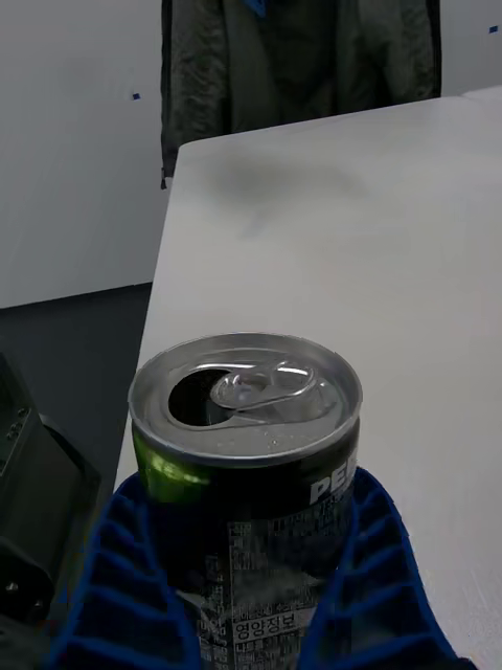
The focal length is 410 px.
Of the surface at (341, 93) and the surface at (396, 467), the one in front from the camera's view is the surface at (396, 467).
Seen from the camera, the surface at (438, 324) lies at a depth of 26.8 cm.
From where the picture was taken, the surface at (457, 142) is about 58.4 cm away.
Measured point to point, the surface at (53, 229) and the surface at (409, 79) are 144.0 cm apart.
In this image, the depth of the surface at (53, 229) is roughly 171.9 cm.
The distance from the camera to the surface at (409, 79) comes out to 87.4 cm.
Taking depth into account, the surface at (396, 467) and the surface at (106, 441) are 116.3 cm apart.
